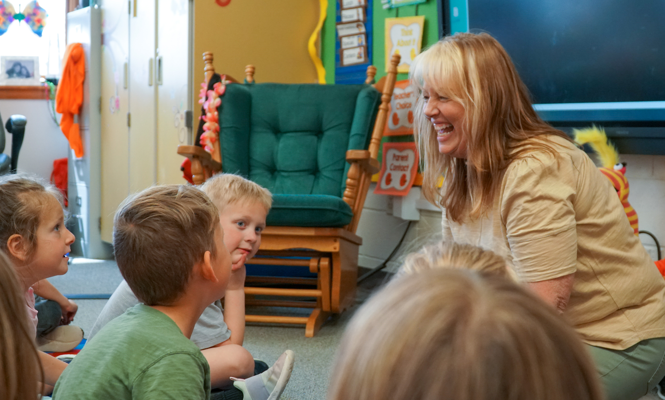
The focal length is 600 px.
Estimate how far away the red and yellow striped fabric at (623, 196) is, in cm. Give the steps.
Edge pixels: (601, 167), (638, 233)
True span ~ 23.1 cm
Span in the image = sqrt((638 - 601)**2 + (233 - 167)**2) = 76 px
Depth = focal length * true span / span in the image = 600 * 23.1 / 76 = 182.4 cm
